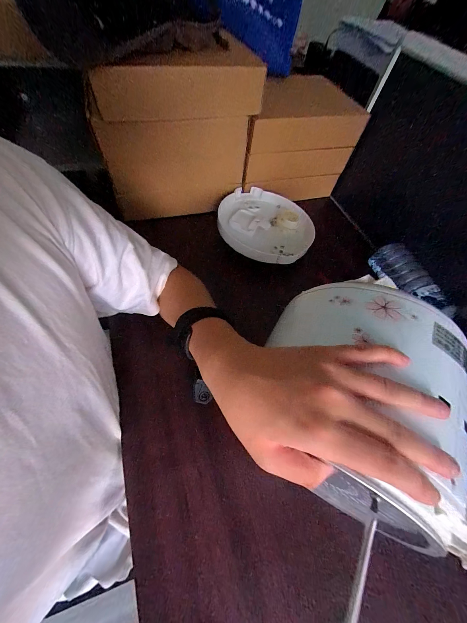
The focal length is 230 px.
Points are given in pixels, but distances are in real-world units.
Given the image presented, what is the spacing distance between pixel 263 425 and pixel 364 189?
0.635 meters

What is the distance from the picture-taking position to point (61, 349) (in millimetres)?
198

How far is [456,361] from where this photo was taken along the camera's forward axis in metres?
0.192

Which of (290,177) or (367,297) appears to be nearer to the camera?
(367,297)

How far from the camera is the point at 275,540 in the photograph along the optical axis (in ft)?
0.905

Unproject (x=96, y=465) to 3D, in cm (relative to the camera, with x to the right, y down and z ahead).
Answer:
(-15.0, 17.0, 25.5)

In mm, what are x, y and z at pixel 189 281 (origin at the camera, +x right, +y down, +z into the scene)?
(-64, -45, 340)

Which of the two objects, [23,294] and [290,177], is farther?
[290,177]

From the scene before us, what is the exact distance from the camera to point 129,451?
31.4cm

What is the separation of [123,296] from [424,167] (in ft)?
1.950

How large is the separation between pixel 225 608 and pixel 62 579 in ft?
0.598

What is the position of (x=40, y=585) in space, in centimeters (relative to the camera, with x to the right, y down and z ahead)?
(-18.0, 25.6, 21.6)

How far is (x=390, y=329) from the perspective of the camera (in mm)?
195

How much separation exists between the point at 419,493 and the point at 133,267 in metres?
0.311

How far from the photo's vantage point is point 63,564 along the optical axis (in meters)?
0.243

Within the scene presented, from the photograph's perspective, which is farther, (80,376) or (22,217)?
(80,376)

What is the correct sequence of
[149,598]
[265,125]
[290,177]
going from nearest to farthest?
[149,598] → [265,125] → [290,177]

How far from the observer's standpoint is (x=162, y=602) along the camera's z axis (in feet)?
0.815

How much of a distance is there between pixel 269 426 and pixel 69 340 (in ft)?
0.615

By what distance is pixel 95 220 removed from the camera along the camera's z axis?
0.242 metres

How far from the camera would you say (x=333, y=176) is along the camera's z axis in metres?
0.589

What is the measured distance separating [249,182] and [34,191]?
0.441m

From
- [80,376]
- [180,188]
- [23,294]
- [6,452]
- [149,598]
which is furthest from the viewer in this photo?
[180,188]
